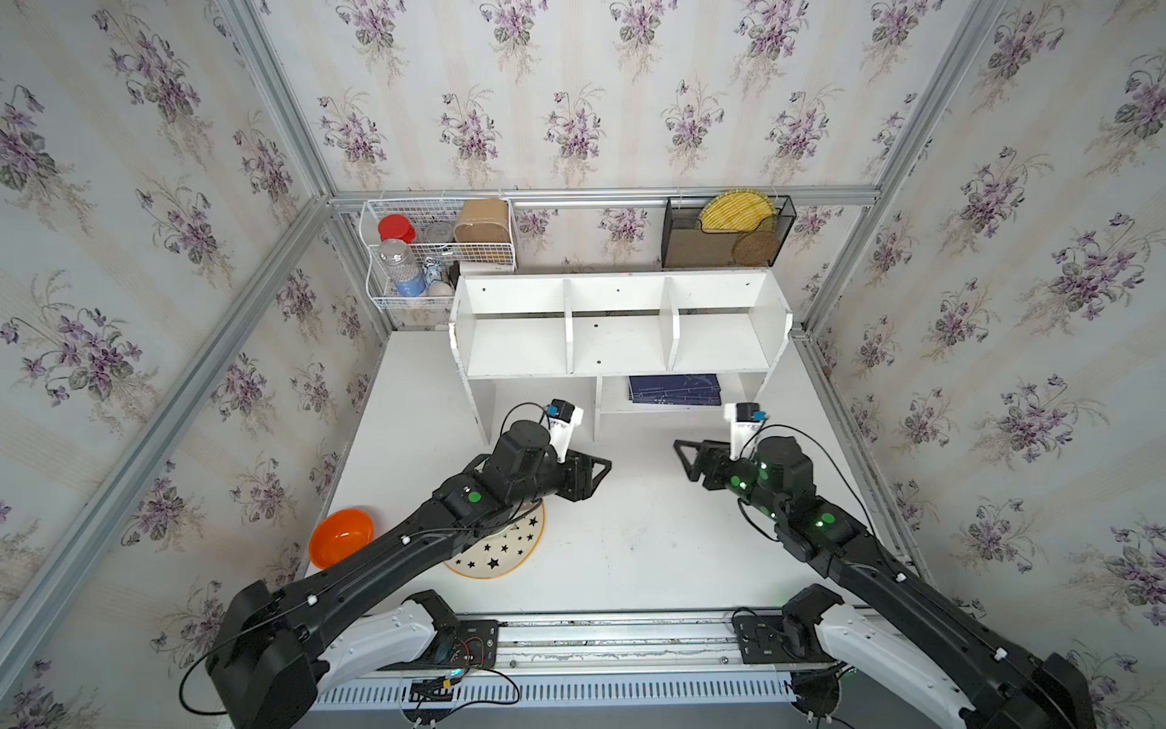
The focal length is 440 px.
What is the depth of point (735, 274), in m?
0.82
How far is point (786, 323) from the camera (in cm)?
75.6
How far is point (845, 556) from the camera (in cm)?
53.6
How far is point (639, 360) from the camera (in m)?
0.83
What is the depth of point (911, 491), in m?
0.93
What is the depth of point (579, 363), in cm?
82.9
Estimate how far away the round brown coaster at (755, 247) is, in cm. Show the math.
Edge pixels: (732, 247), (778, 247)
Physical size ≈ 10.3 cm
Size in pixels = 778 − 732 = 46 px
Distance = focal length × physical size ÷ size in pixels = 440 × 10.3 ÷ 46 = 98.5 cm
